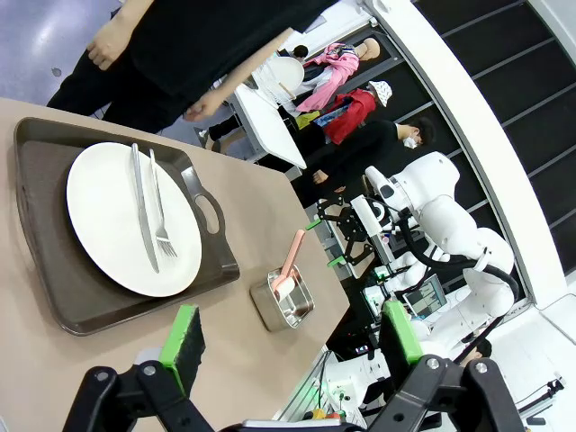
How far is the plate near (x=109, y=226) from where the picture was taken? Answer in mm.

Around 396 mm.

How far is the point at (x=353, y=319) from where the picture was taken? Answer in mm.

Around 2134 mm.

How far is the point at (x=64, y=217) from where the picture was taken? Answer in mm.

Around 344 mm.

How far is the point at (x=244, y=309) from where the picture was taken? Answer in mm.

Around 613 mm.

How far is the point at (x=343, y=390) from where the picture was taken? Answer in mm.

Around 1015 mm.

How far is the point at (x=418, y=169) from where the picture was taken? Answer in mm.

Around 625 mm.

